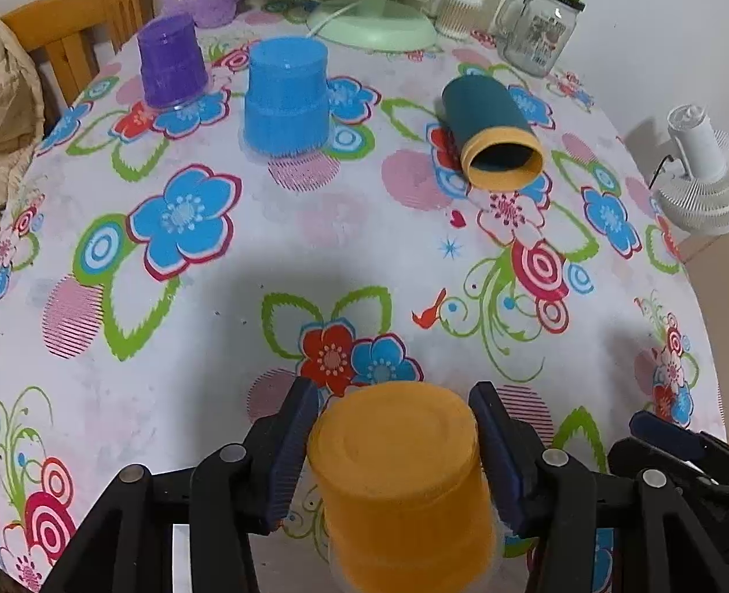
Would you say the spot at x=228, y=51 sits under 70 centimeters away from the camera? True or false?
true
Now find how far the spot at x=674, y=122 is from the spot at x=330, y=570. Use a full sentence.
The distance from the spot at x=330, y=570 to the spot at x=674, y=122 is 84.6 centimeters.
Next, the distance between the spot at x=366, y=228 and the spot at x=443, y=230. Use a full sentence.
The real-world distance between the spot at x=366, y=228 and the spot at x=443, y=230 is approximately 5.5 centimeters.
